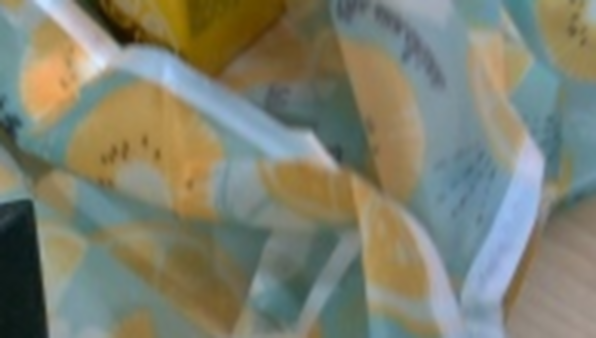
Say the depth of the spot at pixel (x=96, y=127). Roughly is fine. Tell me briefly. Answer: That's 16 cm.
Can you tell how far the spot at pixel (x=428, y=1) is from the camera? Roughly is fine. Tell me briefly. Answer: 14 cm, roughly.
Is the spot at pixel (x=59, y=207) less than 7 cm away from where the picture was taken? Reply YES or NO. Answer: NO
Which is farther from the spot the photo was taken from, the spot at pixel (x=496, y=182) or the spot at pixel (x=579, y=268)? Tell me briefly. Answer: The spot at pixel (x=579, y=268) lies farther out.
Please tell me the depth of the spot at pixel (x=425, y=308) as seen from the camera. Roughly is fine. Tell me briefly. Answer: Depth: 11 cm.
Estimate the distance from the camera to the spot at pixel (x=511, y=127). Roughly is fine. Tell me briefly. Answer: That's 14 cm.
